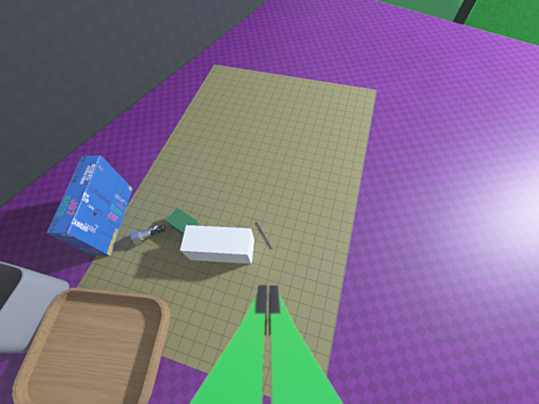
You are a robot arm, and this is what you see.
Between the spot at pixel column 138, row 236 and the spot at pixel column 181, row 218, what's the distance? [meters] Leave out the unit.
0.080
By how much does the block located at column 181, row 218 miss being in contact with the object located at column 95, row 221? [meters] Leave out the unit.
0.098
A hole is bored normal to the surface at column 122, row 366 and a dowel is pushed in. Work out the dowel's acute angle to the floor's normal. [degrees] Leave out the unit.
0
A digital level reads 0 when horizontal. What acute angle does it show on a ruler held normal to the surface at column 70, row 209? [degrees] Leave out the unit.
90
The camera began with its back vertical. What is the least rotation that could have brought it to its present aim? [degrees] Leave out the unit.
61
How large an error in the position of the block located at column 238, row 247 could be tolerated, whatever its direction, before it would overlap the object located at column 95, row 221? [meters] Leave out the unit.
0.146
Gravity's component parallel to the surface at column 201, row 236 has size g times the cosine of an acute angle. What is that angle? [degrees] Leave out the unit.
90
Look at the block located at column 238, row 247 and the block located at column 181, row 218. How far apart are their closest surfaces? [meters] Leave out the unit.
0.005
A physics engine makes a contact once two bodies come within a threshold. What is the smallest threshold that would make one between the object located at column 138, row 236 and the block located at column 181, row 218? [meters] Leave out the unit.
0.008
